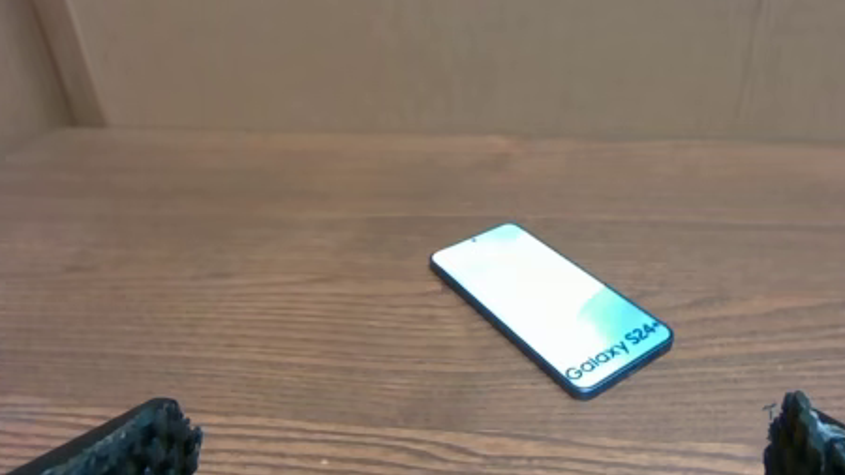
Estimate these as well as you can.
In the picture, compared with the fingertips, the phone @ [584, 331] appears higher.
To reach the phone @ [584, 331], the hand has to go right.
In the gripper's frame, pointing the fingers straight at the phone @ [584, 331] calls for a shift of 5.6 centimeters right and 14.1 centimeters down.
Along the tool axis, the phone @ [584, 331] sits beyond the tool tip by 21.6 centimeters.
